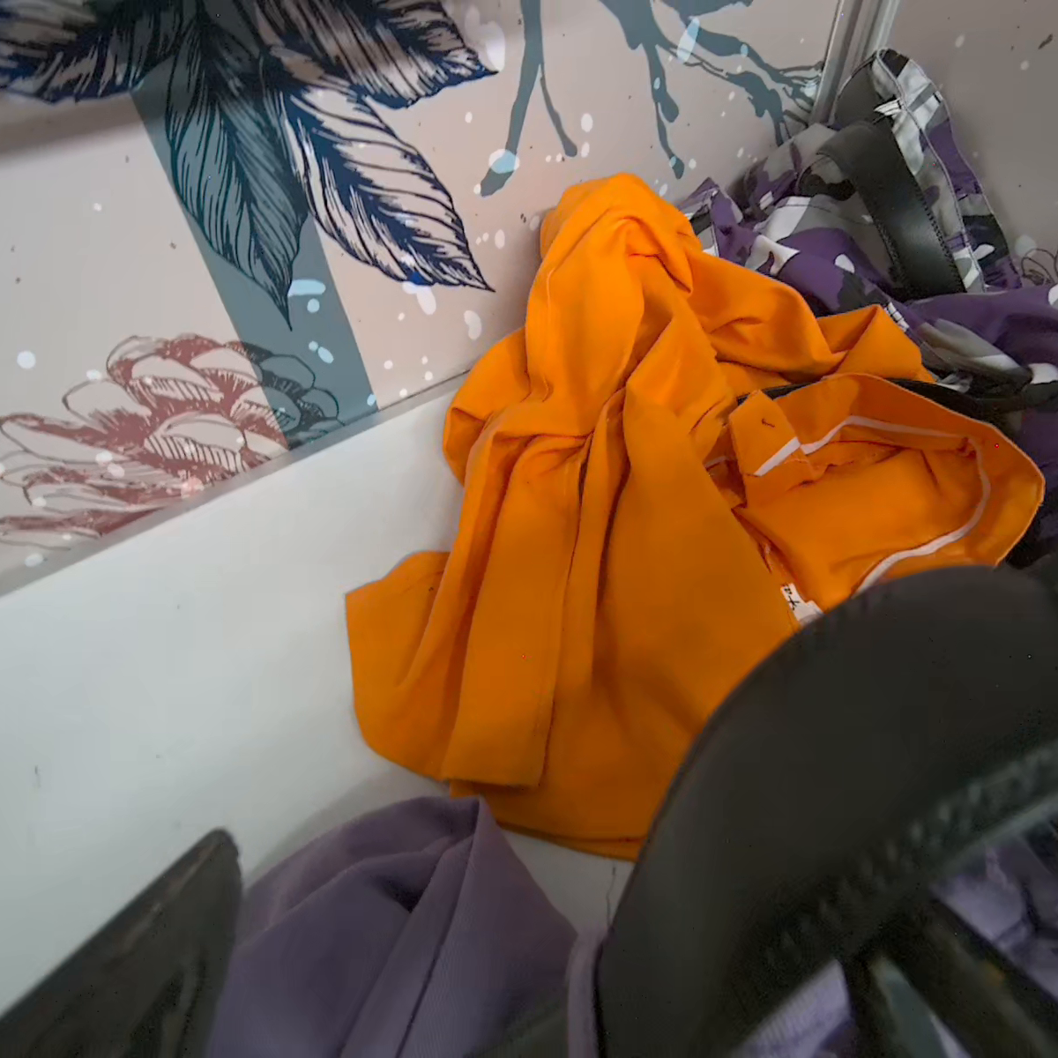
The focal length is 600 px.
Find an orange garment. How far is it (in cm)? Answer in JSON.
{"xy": [666, 509], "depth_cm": 35.8}
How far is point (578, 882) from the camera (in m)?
0.303
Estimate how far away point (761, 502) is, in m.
0.431
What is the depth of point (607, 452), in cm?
40.4
